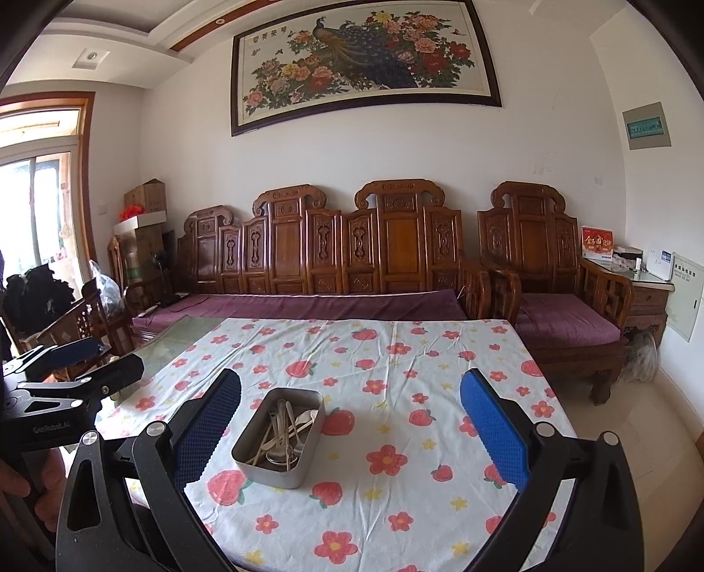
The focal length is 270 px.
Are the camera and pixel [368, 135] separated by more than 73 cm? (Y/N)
Y
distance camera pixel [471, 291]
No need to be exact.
Around 112 cm
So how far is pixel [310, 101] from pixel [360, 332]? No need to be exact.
Around 149 cm
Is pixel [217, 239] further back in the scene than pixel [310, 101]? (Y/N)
Y
